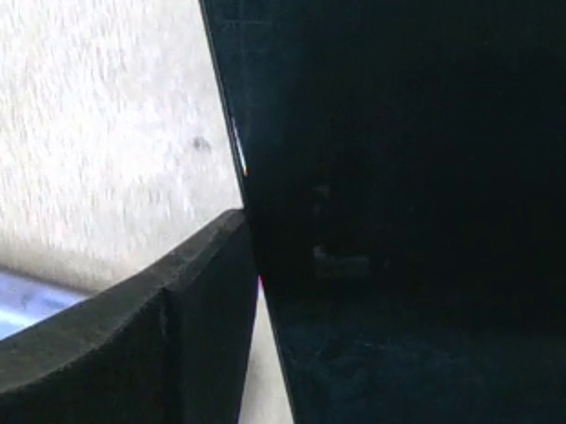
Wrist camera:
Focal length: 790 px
Pixel (8, 100) further away than pixel (22, 410)? yes
For pixel (148, 390) and pixel (514, 64), which is farther from the camera? Reply in plain English. For pixel (148, 390) versus pixel (514, 64), the deeper object is pixel (514, 64).
How much distance separates the camera from pixel (381, 233) (millimetres)? Reply in plain English. In camera coordinates, pixel (381, 233) has a depth of 145 millimetres.
